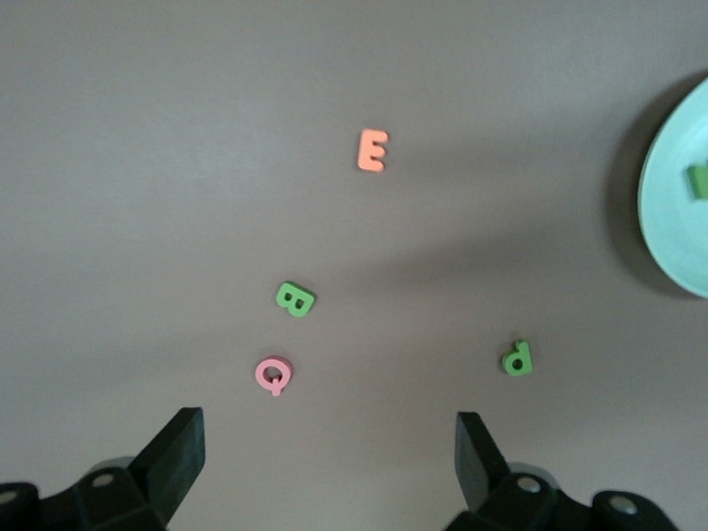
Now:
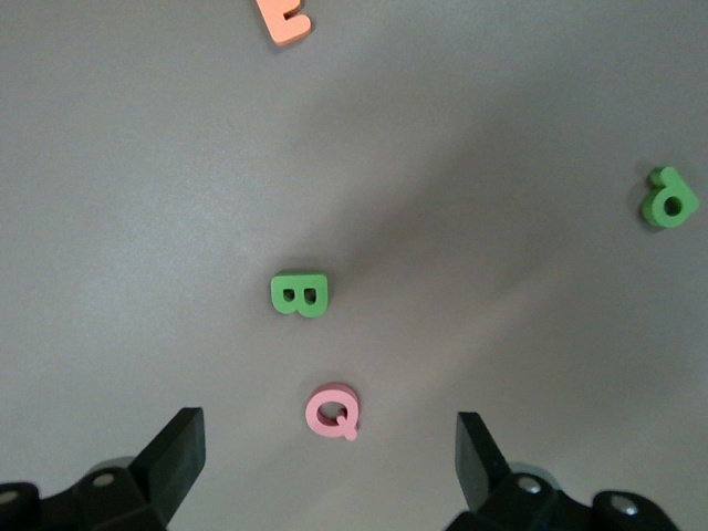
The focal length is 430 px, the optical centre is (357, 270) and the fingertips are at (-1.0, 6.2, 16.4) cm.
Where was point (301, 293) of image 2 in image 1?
[295, 299]
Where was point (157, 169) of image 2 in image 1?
[255, 192]
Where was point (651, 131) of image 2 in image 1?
[527, 318]
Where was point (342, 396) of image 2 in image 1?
[283, 368]
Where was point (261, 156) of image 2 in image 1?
[317, 216]
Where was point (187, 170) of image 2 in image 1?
[271, 202]
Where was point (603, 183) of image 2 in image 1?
[489, 331]
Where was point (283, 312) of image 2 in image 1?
[279, 304]
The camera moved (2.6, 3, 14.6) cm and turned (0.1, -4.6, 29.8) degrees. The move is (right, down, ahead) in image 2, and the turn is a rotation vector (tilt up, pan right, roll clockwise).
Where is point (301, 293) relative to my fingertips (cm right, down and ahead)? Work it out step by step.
Match in image 1: (295, 299)
Lens distortion: small
Without the rotation = (295, 299) rotated by (-0.1, 4.6, -29.8) degrees = (351, 318)
Parallax in x = 351 - 301 = 50 px
Pixels from centre = 351 - 357 = -6 px
Depth = (focal length * move right - pixels from centre * move ahead) / parallax = (430 * 2.6 - (-6) * 14.6) / 50 = (1118 - (-87.6)) / 50 = 1205.6 / 50 = 24.1 cm
Right of the camera = (x - centre x) * depth / focal length = (301 - 357) * 24.1 / 430 = -3.1 cm
Down from the camera = (y - centre y) * depth / focal length = (293 - 270) * 24.1 / 430 = 1.3 cm
From the fingertips = (right, down, depth) - fingertips = (-3.1, 1.3, 24.1) - (-1.0, 6.2, 16.4) = (-2.1, -4.9, 7.7) cm
Between the fingers? no
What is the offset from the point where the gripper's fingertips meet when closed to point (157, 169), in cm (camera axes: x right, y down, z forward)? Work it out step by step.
Match in image 1: (255, 192)
Lens distortion: small
Without the rotation = (255, 192) rotated by (-0.1, 4.6, -29.8) degrees = (265, 245)
Parallax in x = 265 - 157 = 108 px
Pixels from centre = 265 - 357 = -92 px
Depth = (focal length * move right - pixels from centre * move ahead) / parallax = (430 * 2.6 - (-92) * 14.6) / 108 = (1118 - (-1343.2)) / 108 = 2461.2 / 108 = 22.8 cm
Right of the camera = (x - centre x) * depth / focal length = (157 - 357) * 22.8 / 430 = -10.6 cm
Down from the camera = (y - centre y) * depth / focal length = (169 - 270) * 22.8 / 430 = -5.4 cm
From the fingertips = (right, down, depth) - fingertips = (-10.6, -5.4, 22.8) - (-1.0, 6.2, 16.4) = (-9.6, -11.6, 6.4) cm
Between the fingers? no
